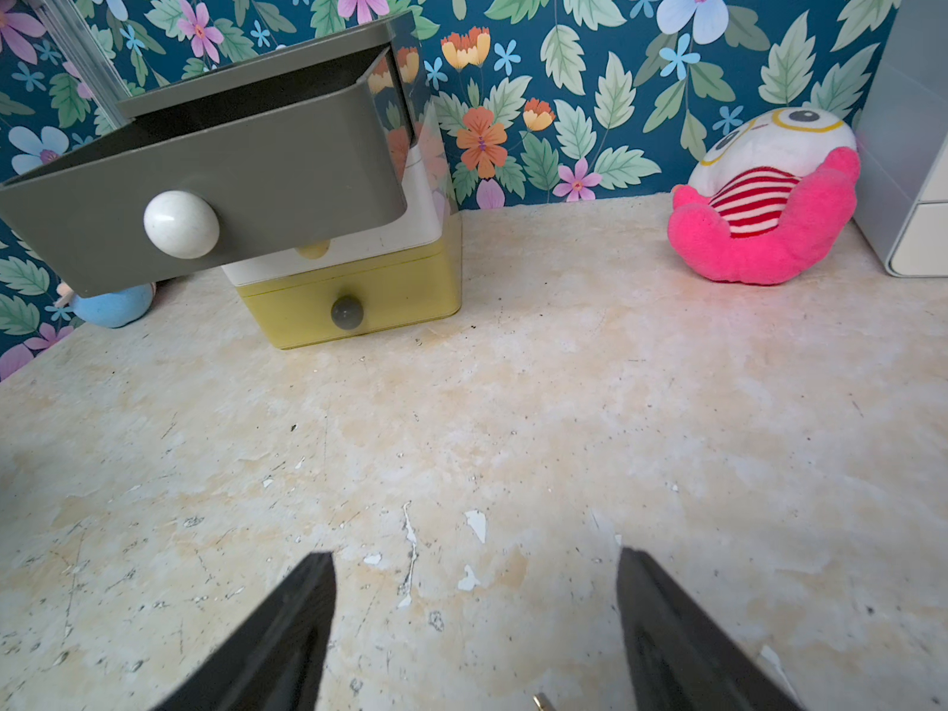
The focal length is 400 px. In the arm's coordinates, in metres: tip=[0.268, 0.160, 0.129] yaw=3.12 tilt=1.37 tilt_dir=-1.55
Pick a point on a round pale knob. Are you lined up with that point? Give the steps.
Round pale knob: at (179, 220)
Spot straight below the gripper: (533, 709)
Error right in the image ~ -0.121 m
Error up in the image ~ 0.131 m
Image right, in the arm's axes = (cos(yaw), sin(yaw)) = (cos(3.12), sin(3.12)) = (-1.000, 0.022)
Image up, in the arm's axes = (-sin(yaw), cos(yaw)) = (-0.022, -1.000)
Move = error right * image right + error up * image up = -0.121 * (-1.000, 0.022) + 0.131 * (-0.022, -1.000) = (0.118, -0.134) m
New position = tip + move = (0.268, 0.160) + (0.118, -0.134) = (0.386, 0.026) m
Length of the move = sqrt(0.118**2 + (-0.134)**2) = 0.179 m
Lined up (within 0.02 m)? 0.179 >= 0.02, so no
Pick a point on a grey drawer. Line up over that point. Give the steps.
Grey drawer: at (266, 137)
Spot straight below the gripper: (533, 709)
Error right in the image ~ -0.074 m
Error up in the image ~ 0.149 m
Image right, in the arm's axes = (cos(yaw), sin(yaw)) = (cos(3.12), sin(3.12)) = (-1.000, 0.022)
Image up, in the arm's axes = (-sin(yaw), cos(yaw)) = (-0.022, -1.000)
Move = error right * image right + error up * image up = -0.074 * (-1.000, 0.022) + 0.149 * (-0.022, -1.000) = (0.071, -0.151) m
New position = tip + move = (0.268, 0.160) + (0.071, -0.151) = (0.339, 0.009) m
Length of the move = sqrt(0.071**2 + (-0.151)**2) = 0.167 m
Lined up to begin with (within 0.02 m)? 0.167 >= 0.02, so no
